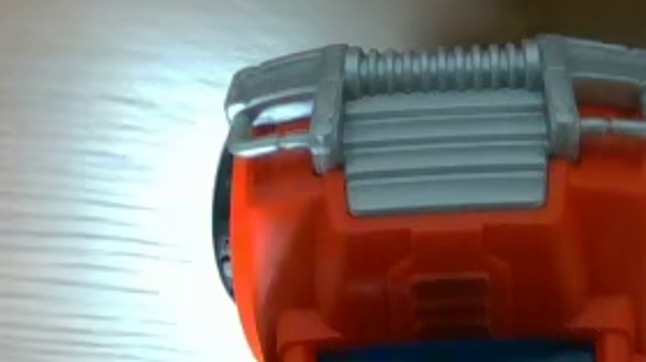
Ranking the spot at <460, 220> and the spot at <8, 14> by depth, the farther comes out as the spot at <8, 14>.
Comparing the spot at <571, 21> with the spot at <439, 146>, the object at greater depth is the spot at <571, 21>.
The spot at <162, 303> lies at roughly 23 cm from the camera.
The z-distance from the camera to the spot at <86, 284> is 23 cm.
